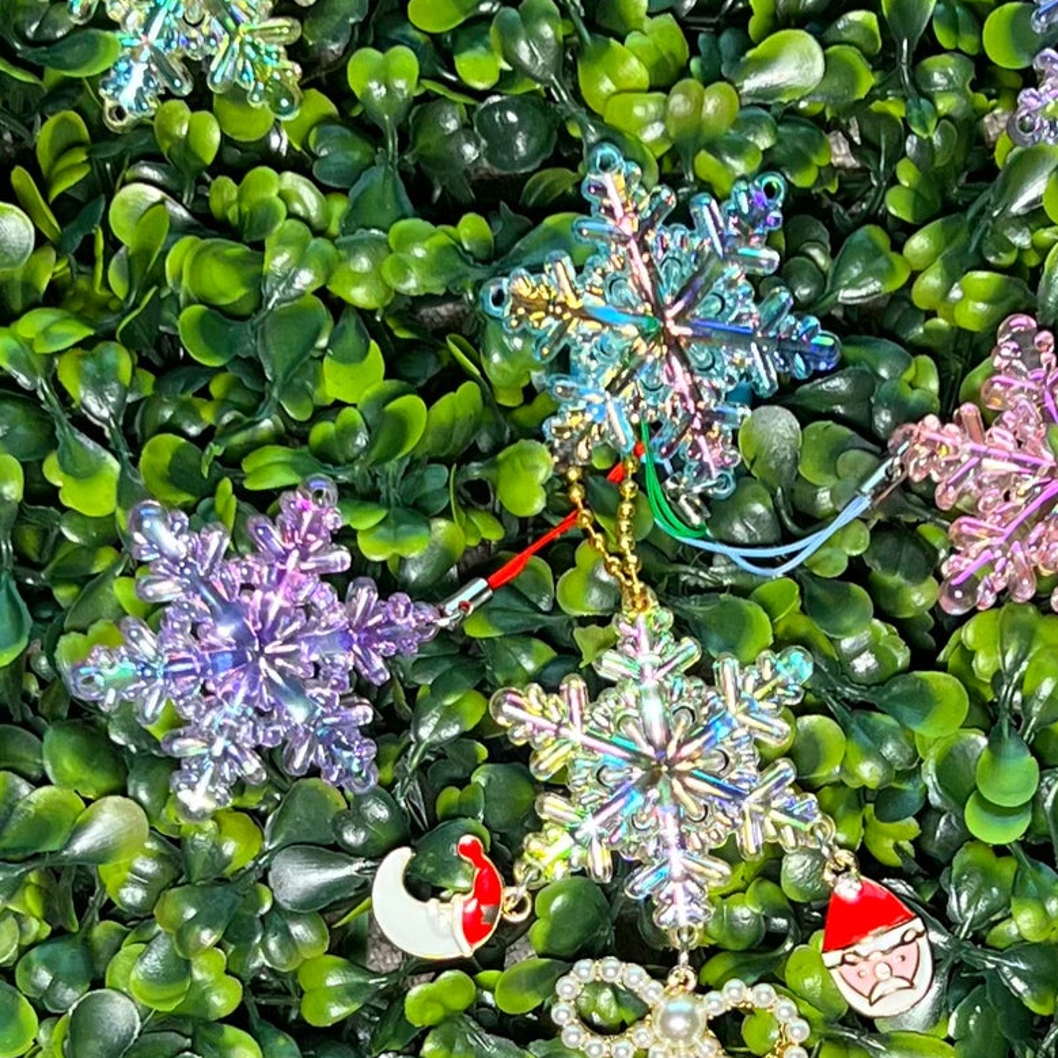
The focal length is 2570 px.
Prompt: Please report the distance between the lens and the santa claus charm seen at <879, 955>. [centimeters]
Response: It's about 30.8 cm away.

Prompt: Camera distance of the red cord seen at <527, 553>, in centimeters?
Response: 31.2 cm or so.

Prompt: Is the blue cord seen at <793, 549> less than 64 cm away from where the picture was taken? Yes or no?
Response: Yes

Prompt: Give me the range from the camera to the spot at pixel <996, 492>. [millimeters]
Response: About 308 mm.

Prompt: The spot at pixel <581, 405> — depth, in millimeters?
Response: It's about 308 mm away.

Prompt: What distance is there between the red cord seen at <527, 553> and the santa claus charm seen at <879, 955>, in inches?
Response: About 2.5 in apart.

